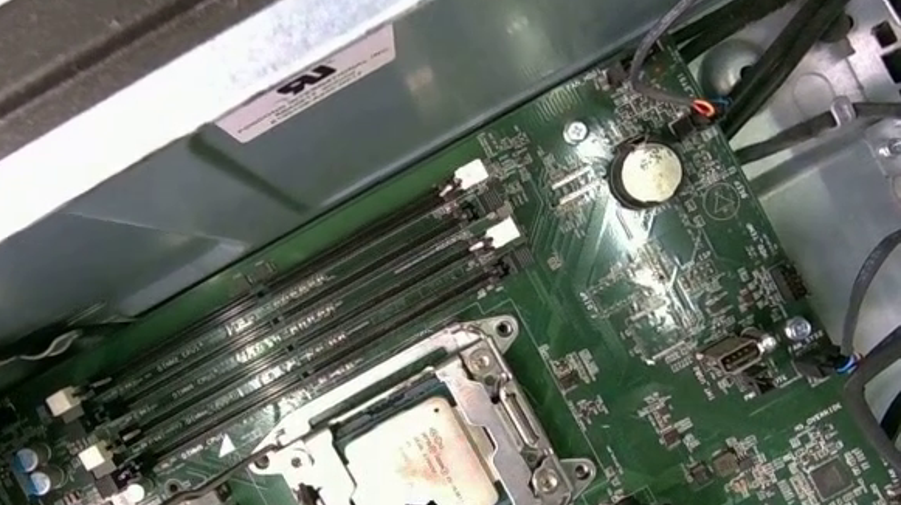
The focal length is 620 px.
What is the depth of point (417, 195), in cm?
20.5
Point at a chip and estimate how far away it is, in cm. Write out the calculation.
Location: (830, 479)
Endpoints: (814, 487), (849, 469)
Apparent span = √((849 - 814)² + (487 - 469)²) = 39 px
Physical span ≈ 1.3 cm
Distance from the camera = focal length × physical span / apparent span = 620 × 1.3 / 39 = 20.7 cm
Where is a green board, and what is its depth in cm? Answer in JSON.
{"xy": [624, 295], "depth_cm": 20.7}
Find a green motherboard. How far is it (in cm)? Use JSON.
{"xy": [554, 332], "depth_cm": 20.8}
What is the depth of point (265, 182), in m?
0.14
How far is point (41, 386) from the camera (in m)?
0.21
